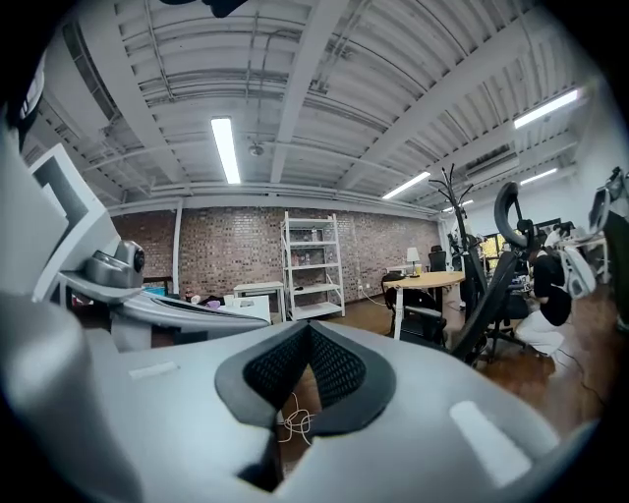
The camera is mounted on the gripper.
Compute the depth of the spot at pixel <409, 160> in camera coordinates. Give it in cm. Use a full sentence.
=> Seen from the camera, the spot at pixel <409, 160> lies at a depth of 251.5 cm.
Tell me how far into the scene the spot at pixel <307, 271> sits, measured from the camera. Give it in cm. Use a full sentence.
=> The spot at pixel <307, 271> sits 309.3 cm from the camera.
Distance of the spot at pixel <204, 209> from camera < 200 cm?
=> No.
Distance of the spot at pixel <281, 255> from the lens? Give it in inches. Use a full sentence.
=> From where the picture was taken, the spot at pixel <281, 255> is about 116.8 in away.
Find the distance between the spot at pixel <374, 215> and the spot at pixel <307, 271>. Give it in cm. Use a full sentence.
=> The direct distance between the spot at pixel <374, 215> and the spot at pixel <307, 271> works out to 247.5 cm.
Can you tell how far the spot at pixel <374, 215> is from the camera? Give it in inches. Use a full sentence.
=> From the viewpoint of this photo, the spot at pixel <374, 215> is 154.1 in away.
